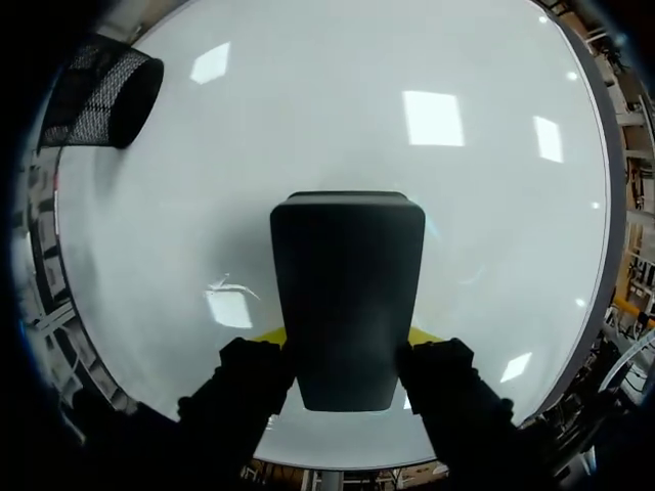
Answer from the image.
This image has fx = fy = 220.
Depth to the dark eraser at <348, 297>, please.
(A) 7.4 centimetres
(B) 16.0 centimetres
A

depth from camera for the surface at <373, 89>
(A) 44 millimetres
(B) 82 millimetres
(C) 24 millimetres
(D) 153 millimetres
B

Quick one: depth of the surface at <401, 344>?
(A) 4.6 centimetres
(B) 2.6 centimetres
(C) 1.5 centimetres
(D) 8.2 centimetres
D

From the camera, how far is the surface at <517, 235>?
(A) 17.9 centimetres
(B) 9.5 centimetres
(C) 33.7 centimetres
B

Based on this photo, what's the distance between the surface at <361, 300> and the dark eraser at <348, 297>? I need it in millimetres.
5 millimetres

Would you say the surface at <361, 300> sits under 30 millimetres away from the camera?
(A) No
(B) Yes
A

